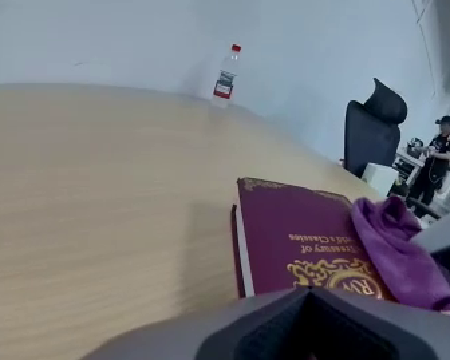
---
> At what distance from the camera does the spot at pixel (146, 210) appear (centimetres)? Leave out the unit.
22.2
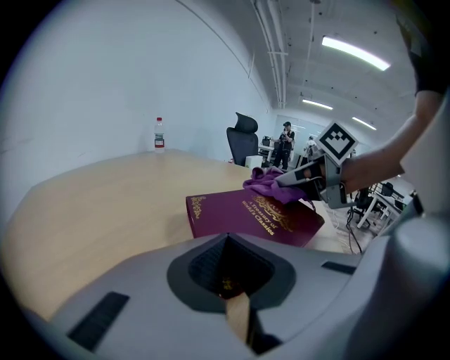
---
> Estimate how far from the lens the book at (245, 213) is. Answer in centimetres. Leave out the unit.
15.8
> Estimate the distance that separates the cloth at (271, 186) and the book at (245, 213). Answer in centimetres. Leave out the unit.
10.5
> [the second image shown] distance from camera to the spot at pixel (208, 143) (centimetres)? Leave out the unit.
127.7
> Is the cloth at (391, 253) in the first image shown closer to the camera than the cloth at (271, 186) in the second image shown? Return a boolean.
true
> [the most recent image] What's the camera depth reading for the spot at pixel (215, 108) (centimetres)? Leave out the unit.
116.4
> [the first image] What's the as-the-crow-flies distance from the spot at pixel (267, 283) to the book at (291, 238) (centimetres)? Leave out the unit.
4.0
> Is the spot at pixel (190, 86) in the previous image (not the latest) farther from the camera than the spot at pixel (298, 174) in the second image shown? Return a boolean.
true
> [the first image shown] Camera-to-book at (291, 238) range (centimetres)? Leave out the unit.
14.3
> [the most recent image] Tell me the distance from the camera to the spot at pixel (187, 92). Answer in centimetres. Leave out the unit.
77.5
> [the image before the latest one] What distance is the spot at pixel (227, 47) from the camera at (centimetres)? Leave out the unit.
78.7
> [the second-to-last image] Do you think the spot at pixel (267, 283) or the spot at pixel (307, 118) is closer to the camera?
spot at pixel (267, 283)
